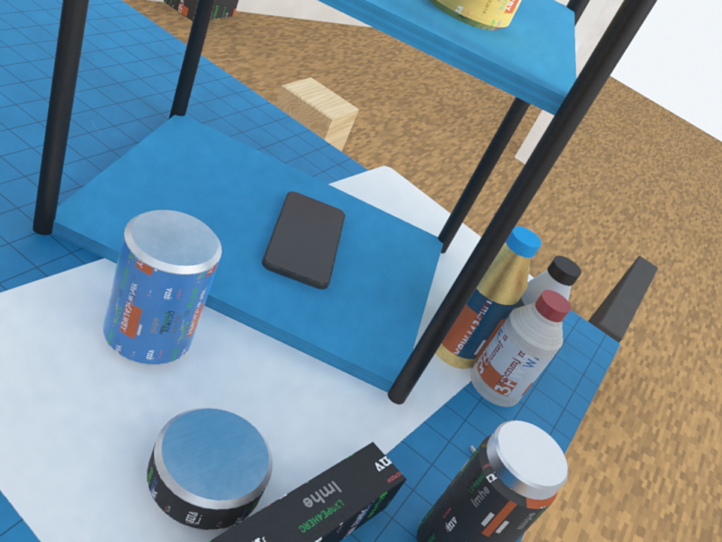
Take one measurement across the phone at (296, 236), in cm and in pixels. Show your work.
Actual size ≈ 7.1 cm
Opposite edges: (274, 228), (336, 251)
Apparent size = sqrt((336 - 274)^2 + (251 - 228)^2) = 66 px
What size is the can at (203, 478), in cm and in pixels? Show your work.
Actual size ≈ 8.6 cm
Opposite edges: (181, 523), (236, 413)
Apparent size = sqrt((236 - 181)^2 + (523 - 413)^2) = 123 px
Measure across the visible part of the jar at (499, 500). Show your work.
Actual size ≈ 5.9 cm
Opposite edges: (460, 470), (531, 525)
Apparent size = sqrt((531 - 460)^2 + (525 - 470)^2) = 90 px
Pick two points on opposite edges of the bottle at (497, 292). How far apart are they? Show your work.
Actual size ≈ 16.0 cm
Opposite edges: (452, 366), (535, 234)
Apparent size = sqrt((535 - 452)^2 + (366 - 234)^2) = 156 px
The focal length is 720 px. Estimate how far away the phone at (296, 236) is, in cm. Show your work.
Distance from the camera = focal length * actual size / apparent size = 720 * 7.1 / 66 = 77.5 cm
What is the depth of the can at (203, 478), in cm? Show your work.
Distance from the camera = focal length * actual size / apparent size = 720 * 8.6 / 123 = 50.3 cm
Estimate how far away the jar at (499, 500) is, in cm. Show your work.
Distance from the camera = focal length * actual size / apparent size = 720 * 5.9 / 90 = 47.2 cm
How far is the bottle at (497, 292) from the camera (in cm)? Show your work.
Distance from the camera = focal length * actual size / apparent size = 720 * 16.0 / 156 = 73.8 cm
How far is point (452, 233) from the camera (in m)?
0.873
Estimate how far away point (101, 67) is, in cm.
92.6
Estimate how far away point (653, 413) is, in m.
2.077
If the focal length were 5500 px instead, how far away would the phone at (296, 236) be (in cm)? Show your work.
Distance from the camera = focal length * actual size / apparent size = 5500 * 7.1 / 66 = 591.7 cm
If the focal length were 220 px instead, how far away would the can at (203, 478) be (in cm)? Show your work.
Distance from the camera = focal length * actual size / apparent size = 220 * 8.6 / 123 = 15.4 cm
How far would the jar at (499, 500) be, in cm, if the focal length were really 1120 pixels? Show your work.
Distance from the camera = focal length * actual size / apparent size = 1120 * 5.9 / 90 = 73.4 cm
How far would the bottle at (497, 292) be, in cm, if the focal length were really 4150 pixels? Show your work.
Distance from the camera = focal length * actual size / apparent size = 4150 * 16.0 / 156 = 425.6 cm
